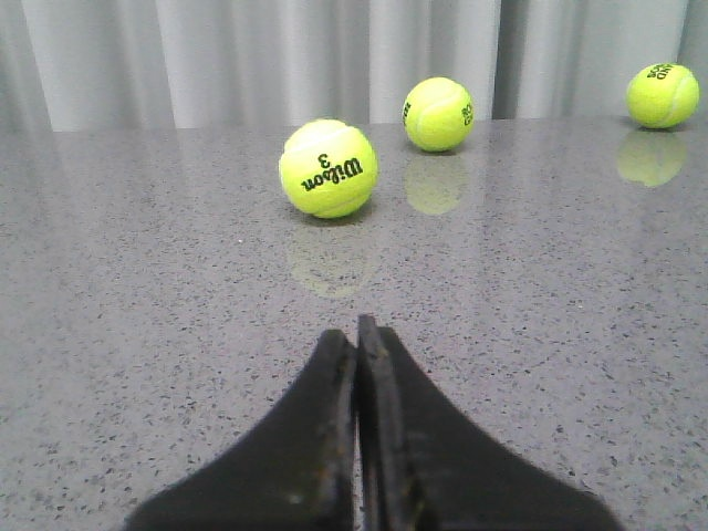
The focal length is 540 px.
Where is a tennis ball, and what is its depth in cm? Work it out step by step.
Position in the image: (438, 115)
Edges: (438, 77), (438, 151)
Size in pixels = 151 - 77 = 74 px
Physical size: about 6.5 cm
Depth = focal length * physical size / size in pixels = 540 * 6.5 / 74 = 47.4 cm
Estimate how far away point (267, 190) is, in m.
0.448
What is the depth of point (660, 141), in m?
0.535
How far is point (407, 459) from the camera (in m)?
0.065
